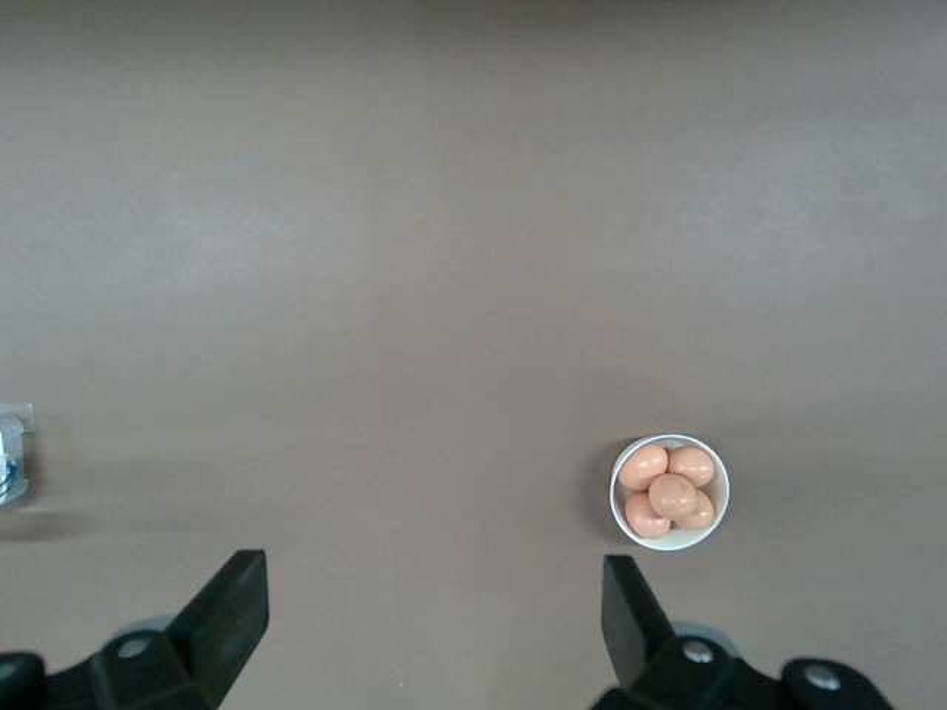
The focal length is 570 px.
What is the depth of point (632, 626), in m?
0.12
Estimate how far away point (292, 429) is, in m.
0.61
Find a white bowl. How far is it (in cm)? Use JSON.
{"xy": [678, 539], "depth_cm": 57.5}
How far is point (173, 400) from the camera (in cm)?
60.8
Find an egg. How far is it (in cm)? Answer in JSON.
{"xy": [645, 465], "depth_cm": 56.6}
